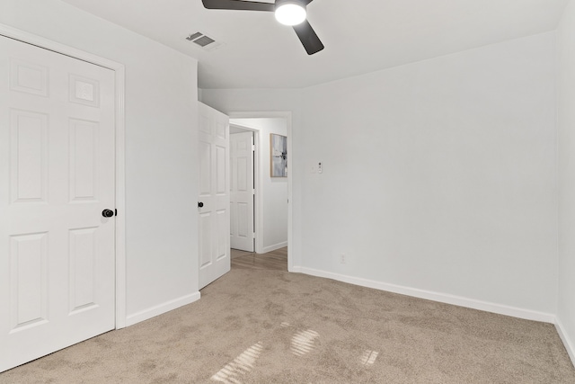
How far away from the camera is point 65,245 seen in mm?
2068

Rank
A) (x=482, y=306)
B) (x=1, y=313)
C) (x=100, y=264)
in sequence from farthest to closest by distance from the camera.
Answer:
(x=482, y=306)
(x=100, y=264)
(x=1, y=313)

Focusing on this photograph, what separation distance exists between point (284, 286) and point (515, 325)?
80.6 inches

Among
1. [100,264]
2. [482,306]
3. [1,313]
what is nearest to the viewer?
[1,313]

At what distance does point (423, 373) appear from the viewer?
1.78 meters

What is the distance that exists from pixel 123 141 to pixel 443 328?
2850 millimetres

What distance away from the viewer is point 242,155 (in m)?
5.09

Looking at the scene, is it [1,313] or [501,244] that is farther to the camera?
[501,244]

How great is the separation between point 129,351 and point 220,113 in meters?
2.56

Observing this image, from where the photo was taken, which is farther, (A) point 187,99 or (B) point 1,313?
(A) point 187,99

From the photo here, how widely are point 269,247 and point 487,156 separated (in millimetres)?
3454

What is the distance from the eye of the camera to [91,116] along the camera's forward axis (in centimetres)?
219

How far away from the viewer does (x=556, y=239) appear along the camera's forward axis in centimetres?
240

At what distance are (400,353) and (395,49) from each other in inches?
96.8

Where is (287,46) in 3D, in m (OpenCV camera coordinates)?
(0.00, -1.27, 2.66)

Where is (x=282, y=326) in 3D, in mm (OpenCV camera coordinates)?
(-38, 1046, 2365)

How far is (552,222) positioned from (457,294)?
97cm

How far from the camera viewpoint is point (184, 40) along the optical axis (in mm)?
2557

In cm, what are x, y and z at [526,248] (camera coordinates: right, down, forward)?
(197, 47, 251)

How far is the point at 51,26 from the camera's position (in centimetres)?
198

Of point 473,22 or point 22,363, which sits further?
point 473,22

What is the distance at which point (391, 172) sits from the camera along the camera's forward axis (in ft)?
10.4

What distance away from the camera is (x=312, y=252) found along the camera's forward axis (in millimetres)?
3771
